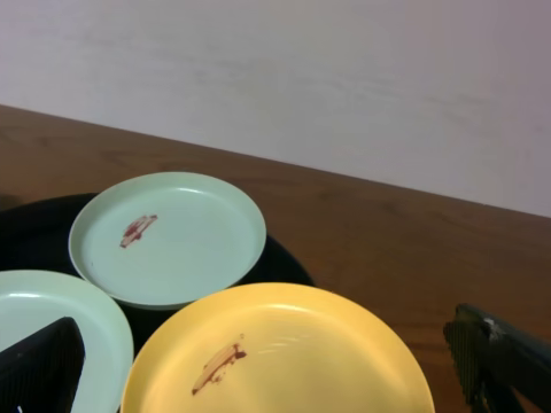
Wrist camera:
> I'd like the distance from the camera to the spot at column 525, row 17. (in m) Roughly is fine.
Approx. 0.50 m
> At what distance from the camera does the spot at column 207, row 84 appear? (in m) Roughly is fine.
Approx. 0.59 m
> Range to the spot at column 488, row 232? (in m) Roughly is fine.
Approx. 0.55 m
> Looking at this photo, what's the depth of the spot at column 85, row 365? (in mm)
Approx. 255 mm
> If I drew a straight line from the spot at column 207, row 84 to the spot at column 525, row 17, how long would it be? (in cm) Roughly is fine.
Approx. 45 cm
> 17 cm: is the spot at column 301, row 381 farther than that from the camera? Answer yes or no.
Yes
